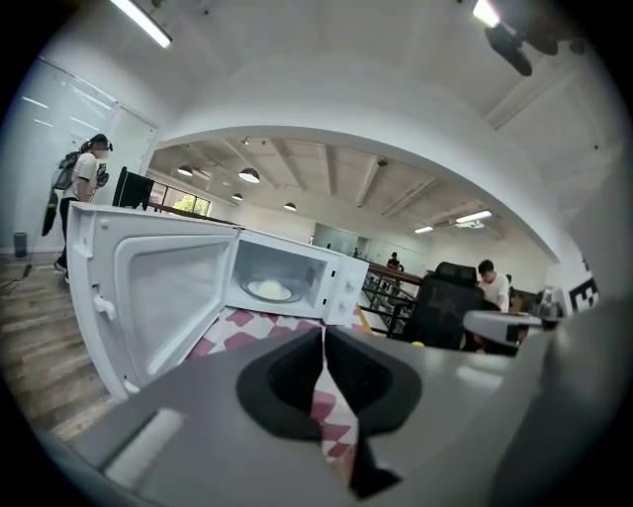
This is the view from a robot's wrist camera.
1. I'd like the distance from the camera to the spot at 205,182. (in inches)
Approximately 157.0 inches.
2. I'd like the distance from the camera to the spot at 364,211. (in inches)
Approximately 200.9 inches.
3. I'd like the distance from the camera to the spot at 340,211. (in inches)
Approximately 203.1 inches.
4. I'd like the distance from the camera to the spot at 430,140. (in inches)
Approximately 46.4 inches.
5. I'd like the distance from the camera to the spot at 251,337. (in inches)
Approximately 13.2 inches.
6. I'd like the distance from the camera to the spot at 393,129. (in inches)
Approximately 47.6 inches.
